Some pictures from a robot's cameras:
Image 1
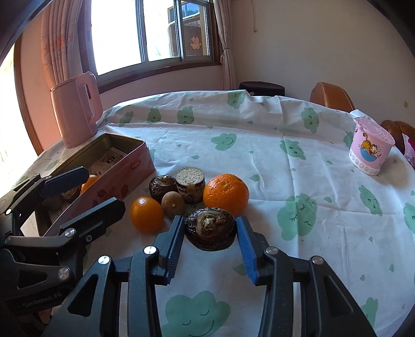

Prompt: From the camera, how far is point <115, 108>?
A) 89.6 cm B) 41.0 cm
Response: B

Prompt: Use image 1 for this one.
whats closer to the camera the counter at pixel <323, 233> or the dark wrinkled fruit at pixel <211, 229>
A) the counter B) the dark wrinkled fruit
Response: B

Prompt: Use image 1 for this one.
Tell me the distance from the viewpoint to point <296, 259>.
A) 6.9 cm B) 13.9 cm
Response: A

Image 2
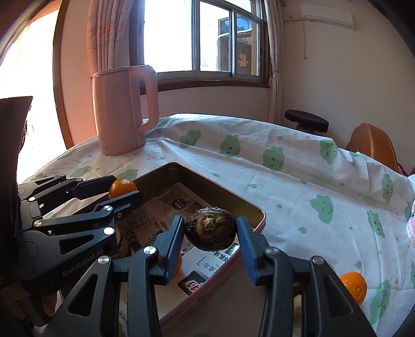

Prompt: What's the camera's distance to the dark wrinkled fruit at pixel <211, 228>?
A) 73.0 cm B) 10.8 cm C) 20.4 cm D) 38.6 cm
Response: B

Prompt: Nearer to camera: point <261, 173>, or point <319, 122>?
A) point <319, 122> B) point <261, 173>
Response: B

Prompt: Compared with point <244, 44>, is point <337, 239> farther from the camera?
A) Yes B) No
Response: B

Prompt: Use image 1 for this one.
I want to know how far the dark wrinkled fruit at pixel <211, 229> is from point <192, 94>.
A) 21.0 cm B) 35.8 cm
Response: B

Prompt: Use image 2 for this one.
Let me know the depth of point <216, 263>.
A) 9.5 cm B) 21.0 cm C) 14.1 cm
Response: C

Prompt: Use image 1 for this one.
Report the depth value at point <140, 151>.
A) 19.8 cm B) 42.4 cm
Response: A

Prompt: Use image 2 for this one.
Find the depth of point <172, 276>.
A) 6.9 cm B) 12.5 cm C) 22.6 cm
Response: A

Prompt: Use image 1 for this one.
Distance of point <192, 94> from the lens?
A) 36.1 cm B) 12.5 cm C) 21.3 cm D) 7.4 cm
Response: A

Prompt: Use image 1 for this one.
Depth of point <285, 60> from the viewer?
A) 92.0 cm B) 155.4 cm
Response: B

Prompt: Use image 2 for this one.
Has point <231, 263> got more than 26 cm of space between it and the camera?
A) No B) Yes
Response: A

